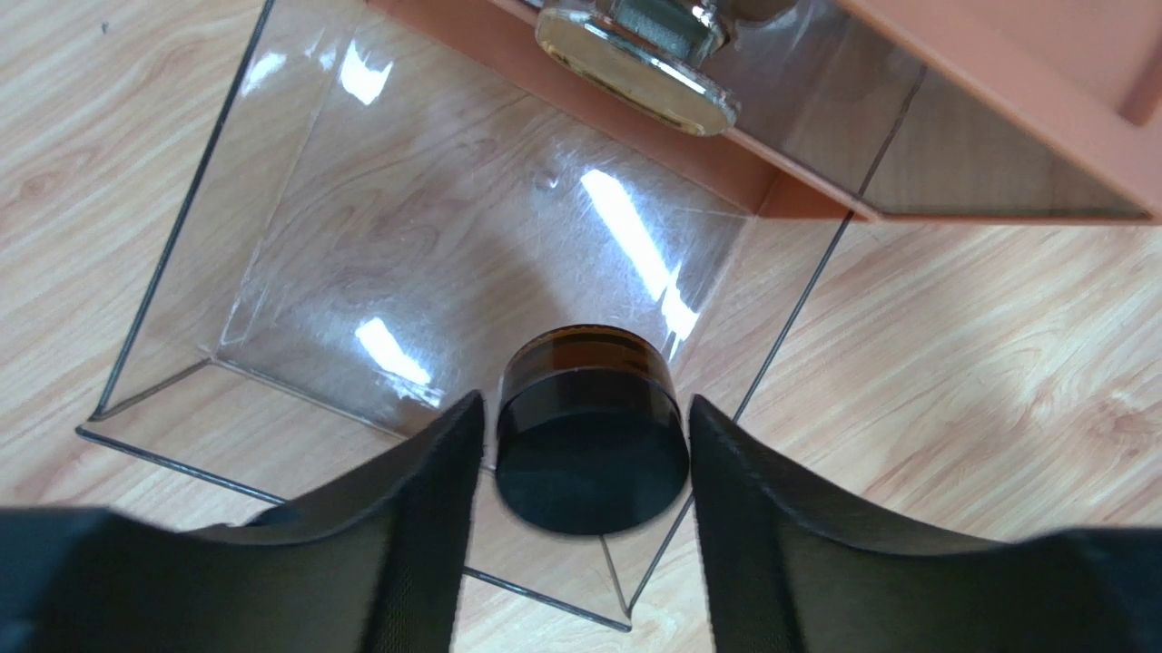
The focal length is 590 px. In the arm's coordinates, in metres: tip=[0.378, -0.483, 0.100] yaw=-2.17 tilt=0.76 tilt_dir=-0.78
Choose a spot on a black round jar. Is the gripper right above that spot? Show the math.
Black round jar: pixel (589, 456)
Spot straight below the gripper: (586, 407)
Error right in the image: about -0.003 m
Error up in the image: about -0.004 m
Image right, in the arm's axes = (cos(yaw), sin(yaw)) = (cos(-2.17), sin(-2.17)) = (-0.564, -0.826)
Image up, in the arm's axes = (-sin(yaw), cos(yaw)) = (0.826, -0.564)
Move = error right * image right + error up * image up = -0.003 * (-0.564, -0.826) + (-0.004) * (0.826, -0.564) = (-0.002, 0.005) m
Target = tip + move = (0.378, -0.483) + (-0.002, 0.005) = (0.376, -0.478) m
Length of the move = sqrt((-0.002)^2 + 0.005^2) = 0.005 m
Lined up (within 0.02 m)? 0.005 < 0.02, so yes
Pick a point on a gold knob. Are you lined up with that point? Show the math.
Gold knob: pixel (635, 55)
Spot straight below the gripper: (586, 407)
Error right in the image: about 0.001 m
Error up in the image: about 0.072 m
Image right, in the arm's axes = (cos(yaw), sin(yaw)) = (cos(-2.17), sin(-2.17)) = (-0.564, -0.826)
Image up, in the arm's axes = (-sin(yaw), cos(yaw)) = (0.826, -0.564)
Move = error right * image right + error up * image up = 0.001 * (-0.564, -0.826) + 0.072 * (0.826, -0.564) = (0.059, -0.041) m
Target = tip + move = (0.378, -0.483) + (0.059, -0.041) = (0.437, -0.524) m
Length of the move = sqrt(0.059^2 + (-0.041)^2) = 0.072 m
Lined up (within 0.02 m)? 0.072 >= 0.02, so no
